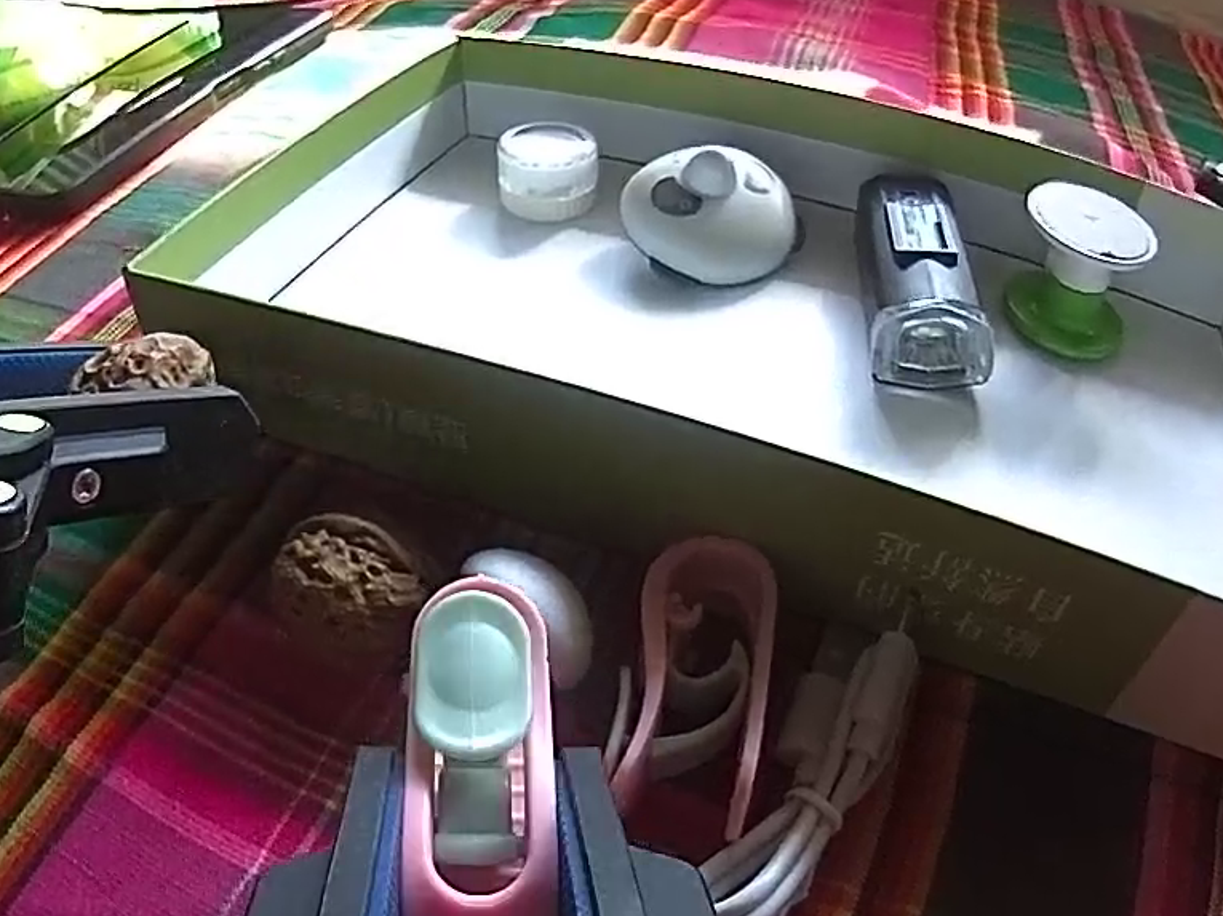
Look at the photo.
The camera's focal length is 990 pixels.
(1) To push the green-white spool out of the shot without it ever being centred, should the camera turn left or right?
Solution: Left
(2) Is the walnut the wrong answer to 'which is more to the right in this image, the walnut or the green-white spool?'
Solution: Yes
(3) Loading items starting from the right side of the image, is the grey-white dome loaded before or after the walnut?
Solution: Before
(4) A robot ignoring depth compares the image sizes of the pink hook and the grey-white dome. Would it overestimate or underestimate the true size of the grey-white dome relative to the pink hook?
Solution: Underestimate
